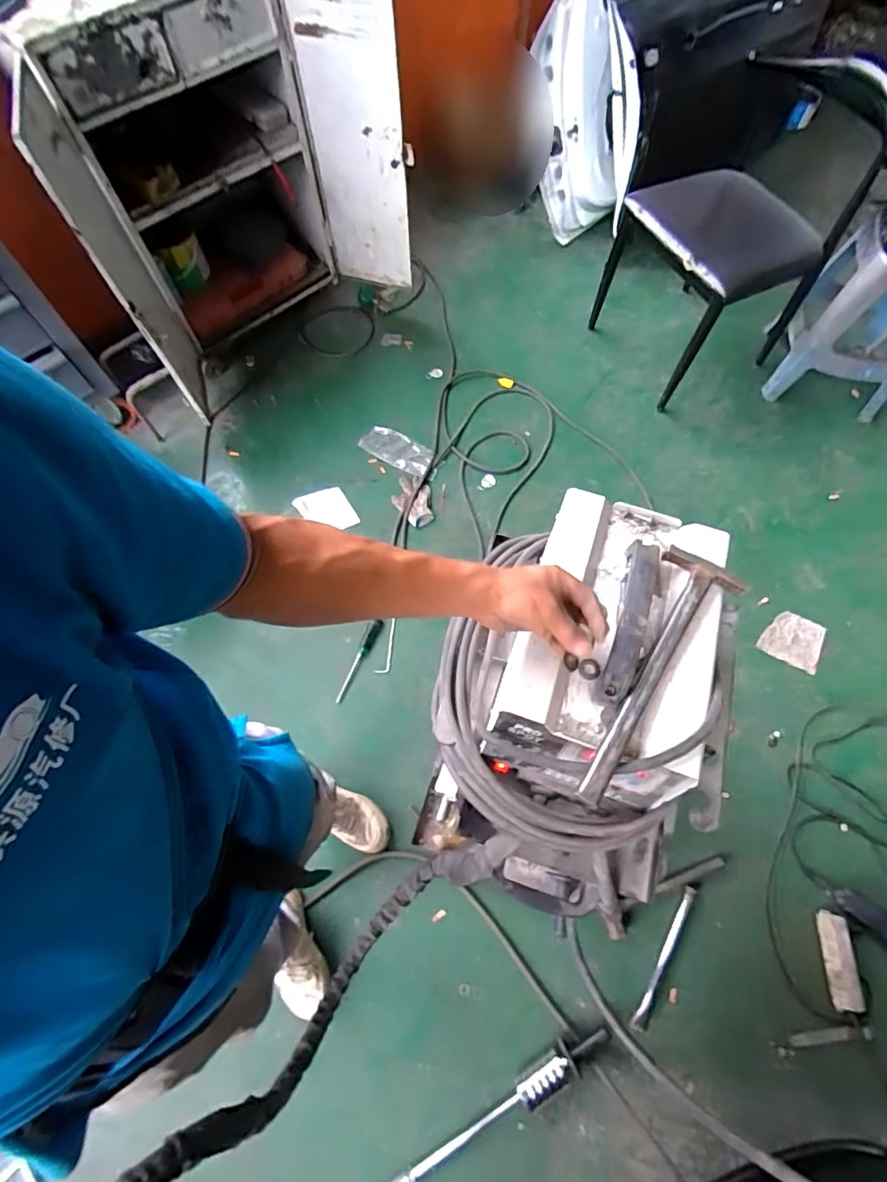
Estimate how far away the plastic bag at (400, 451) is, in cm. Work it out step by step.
Edges: (361, 437), (426, 469)
Physical size ≈ 23.9 cm
Size in the image = √((426 − 361)² + (469 − 437)²) = 72 px
Focal length ≈ 500 px
Distance from the camera = focal length × physical size / size in the image = 500 × 23.9 / 72 = 166.0 cm
